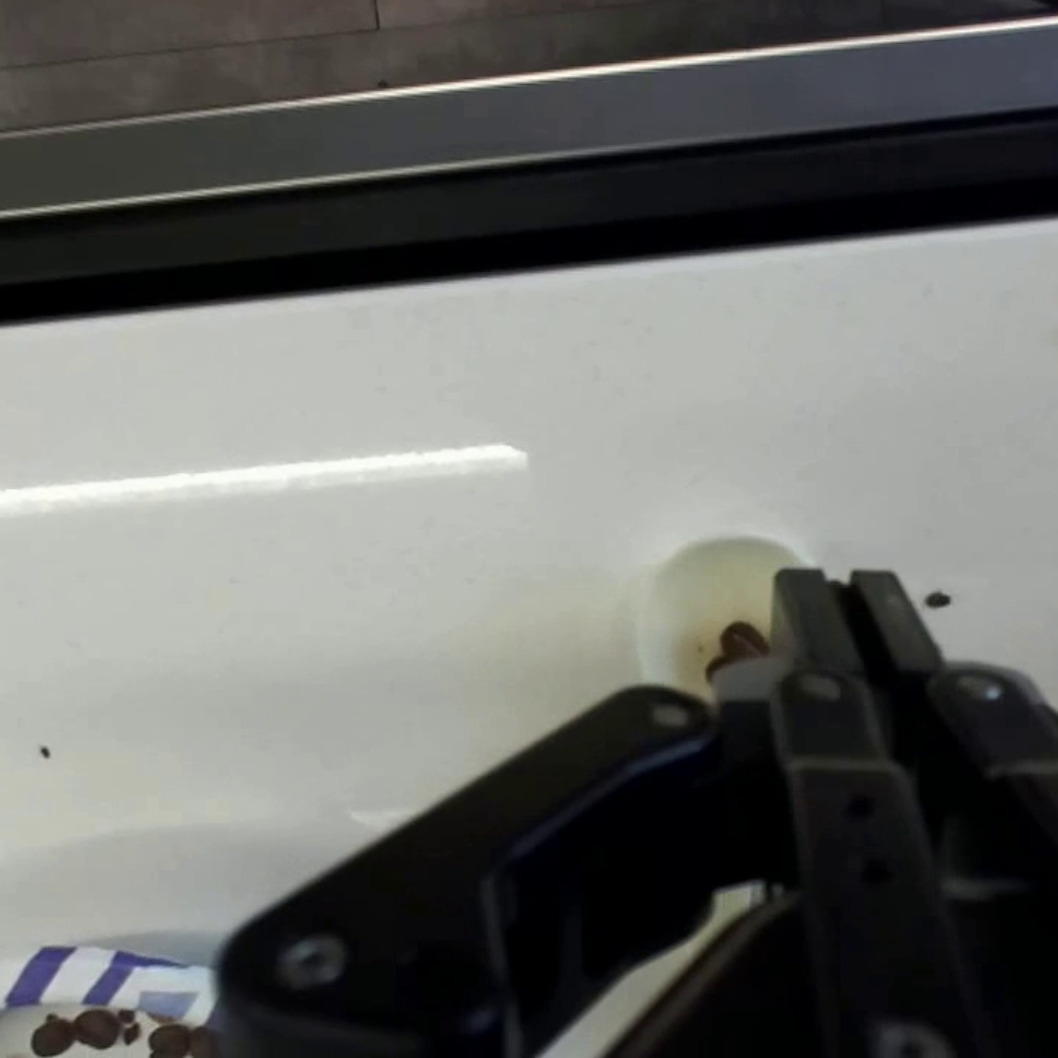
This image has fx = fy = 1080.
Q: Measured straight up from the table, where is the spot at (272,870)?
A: It's 0.0 cm up.
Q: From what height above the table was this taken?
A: The camera is at 20.2 cm.
